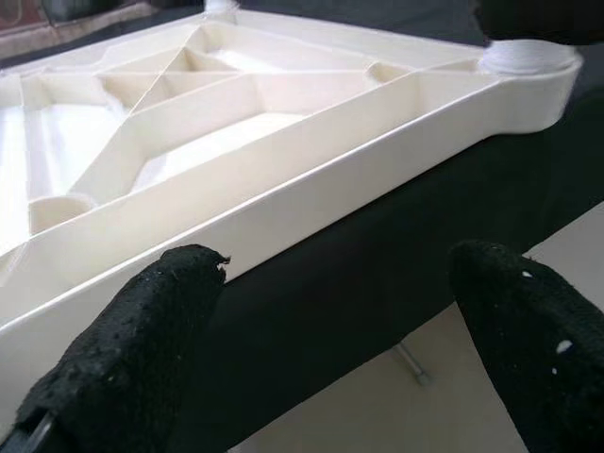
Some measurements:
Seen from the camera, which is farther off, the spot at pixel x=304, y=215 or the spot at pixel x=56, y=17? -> The spot at pixel x=56, y=17
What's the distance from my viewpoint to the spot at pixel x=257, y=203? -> 0.155m
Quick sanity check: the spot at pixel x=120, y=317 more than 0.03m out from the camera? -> Yes
